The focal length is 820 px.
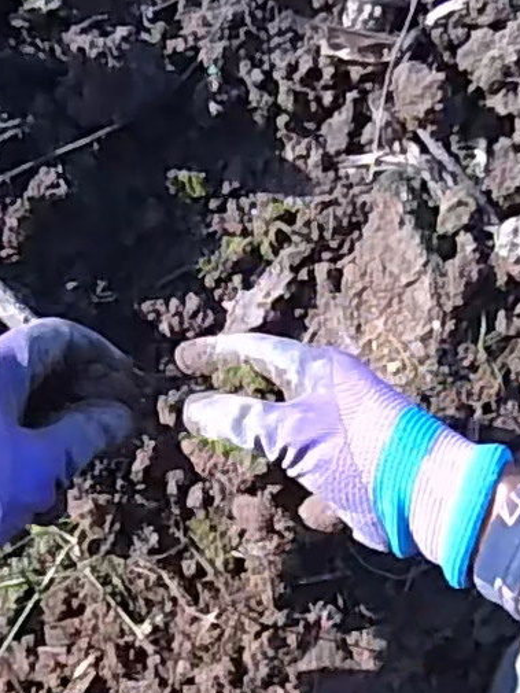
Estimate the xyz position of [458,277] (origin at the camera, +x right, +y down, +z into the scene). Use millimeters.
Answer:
(115, -39, 483)

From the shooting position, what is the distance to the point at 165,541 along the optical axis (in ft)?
1.553

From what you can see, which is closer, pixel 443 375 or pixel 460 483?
pixel 460 483

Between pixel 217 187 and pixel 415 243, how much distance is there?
0.446ft

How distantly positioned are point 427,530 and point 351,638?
0.579ft

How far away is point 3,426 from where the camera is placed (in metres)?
0.314

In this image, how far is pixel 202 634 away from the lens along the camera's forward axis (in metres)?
0.459

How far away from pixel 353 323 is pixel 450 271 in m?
0.070

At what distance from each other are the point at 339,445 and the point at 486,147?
0.278 m

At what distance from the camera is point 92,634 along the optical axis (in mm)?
480

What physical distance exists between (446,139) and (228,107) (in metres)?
0.140

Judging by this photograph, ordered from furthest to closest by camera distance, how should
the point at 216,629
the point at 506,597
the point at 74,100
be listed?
the point at 74,100 > the point at 216,629 > the point at 506,597

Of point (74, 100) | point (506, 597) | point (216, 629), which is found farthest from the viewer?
point (74, 100)

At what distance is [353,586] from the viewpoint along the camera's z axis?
47.9 centimetres

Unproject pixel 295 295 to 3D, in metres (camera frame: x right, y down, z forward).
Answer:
(0.023, -0.032, 0.533)

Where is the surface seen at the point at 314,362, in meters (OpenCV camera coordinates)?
(0.024, 0.008, 0.369)

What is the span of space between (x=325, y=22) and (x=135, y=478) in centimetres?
30.8

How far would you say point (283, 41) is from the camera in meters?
0.531

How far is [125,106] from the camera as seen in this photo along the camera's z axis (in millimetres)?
502

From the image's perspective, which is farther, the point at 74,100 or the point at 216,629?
the point at 74,100

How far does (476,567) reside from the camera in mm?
317

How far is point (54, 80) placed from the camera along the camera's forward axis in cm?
50.4
